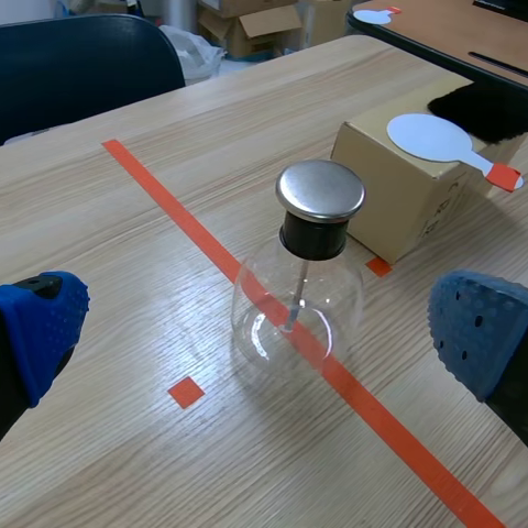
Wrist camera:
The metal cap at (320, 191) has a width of 4.7 centimetres.
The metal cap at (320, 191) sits 23.2 centimetres from the camera.
